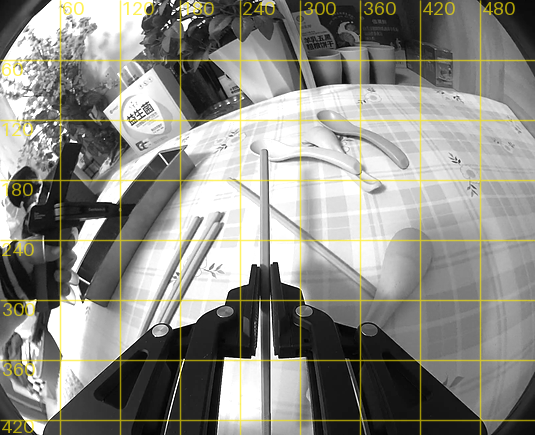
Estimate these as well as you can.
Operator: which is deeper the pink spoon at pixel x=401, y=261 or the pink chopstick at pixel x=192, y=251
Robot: the pink chopstick
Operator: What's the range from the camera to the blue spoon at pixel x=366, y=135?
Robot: about 20.3 cm
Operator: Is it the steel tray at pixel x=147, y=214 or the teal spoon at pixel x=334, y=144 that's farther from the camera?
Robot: the steel tray
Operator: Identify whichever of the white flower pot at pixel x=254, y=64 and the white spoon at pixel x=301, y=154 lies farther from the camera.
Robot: the white flower pot
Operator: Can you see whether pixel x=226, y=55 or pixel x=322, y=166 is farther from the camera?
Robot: pixel x=226, y=55
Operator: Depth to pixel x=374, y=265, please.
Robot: about 14.0 cm
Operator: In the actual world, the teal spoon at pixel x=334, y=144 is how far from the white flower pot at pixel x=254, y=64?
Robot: about 25.6 cm
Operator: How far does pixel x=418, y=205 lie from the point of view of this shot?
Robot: about 15.1 cm
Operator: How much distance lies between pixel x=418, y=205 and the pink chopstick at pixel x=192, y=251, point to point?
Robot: about 22.9 cm
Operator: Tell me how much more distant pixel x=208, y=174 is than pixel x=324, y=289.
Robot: about 15.2 cm
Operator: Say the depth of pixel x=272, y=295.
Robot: about 9.2 cm
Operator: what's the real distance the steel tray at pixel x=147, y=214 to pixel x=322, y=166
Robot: about 24.4 cm
